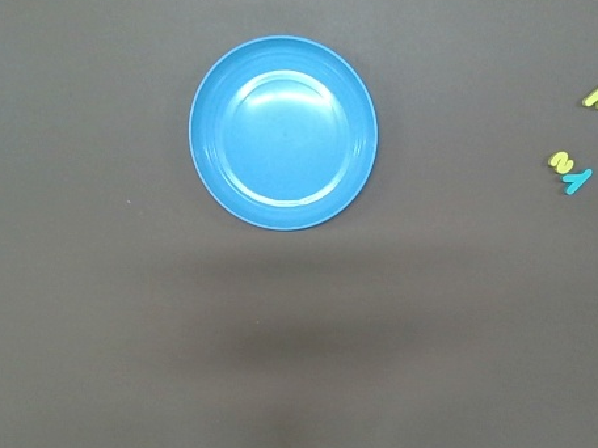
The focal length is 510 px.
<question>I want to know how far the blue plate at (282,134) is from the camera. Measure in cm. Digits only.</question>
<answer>54.8</answer>
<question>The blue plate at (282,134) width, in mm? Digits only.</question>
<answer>201</answer>
